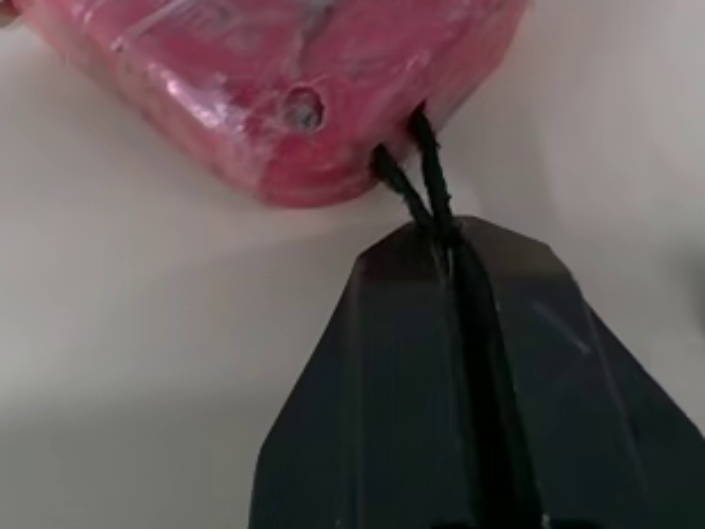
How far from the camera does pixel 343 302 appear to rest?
79mm

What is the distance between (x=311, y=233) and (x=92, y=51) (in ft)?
0.106

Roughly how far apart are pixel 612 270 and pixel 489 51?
0.028m

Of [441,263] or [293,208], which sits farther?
[293,208]

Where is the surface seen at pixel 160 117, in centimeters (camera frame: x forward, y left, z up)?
(9.6, 2.0, 1.6)

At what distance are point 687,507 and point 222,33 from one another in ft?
0.202

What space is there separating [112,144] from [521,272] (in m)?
0.059

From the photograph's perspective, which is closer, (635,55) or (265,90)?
(265,90)

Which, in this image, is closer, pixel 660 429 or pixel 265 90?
pixel 660 429

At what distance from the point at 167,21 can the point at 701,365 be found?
0.066 m

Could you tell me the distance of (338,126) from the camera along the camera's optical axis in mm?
89

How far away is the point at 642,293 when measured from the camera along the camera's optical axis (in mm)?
98

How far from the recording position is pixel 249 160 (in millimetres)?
90

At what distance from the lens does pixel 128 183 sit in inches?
4.32

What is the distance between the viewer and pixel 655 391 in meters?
0.068

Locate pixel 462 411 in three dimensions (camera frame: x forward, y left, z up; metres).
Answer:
(0.066, -0.008, -0.010)

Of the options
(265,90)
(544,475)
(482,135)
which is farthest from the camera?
(482,135)

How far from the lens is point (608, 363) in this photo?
0.227ft

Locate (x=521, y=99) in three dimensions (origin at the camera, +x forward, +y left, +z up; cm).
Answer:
(11.1, -2.2, 2.1)

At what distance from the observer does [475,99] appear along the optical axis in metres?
0.112

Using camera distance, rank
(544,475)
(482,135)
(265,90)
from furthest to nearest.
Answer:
(482,135) → (265,90) → (544,475)

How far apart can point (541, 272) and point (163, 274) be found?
0.047 metres

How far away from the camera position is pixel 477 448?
69 millimetres
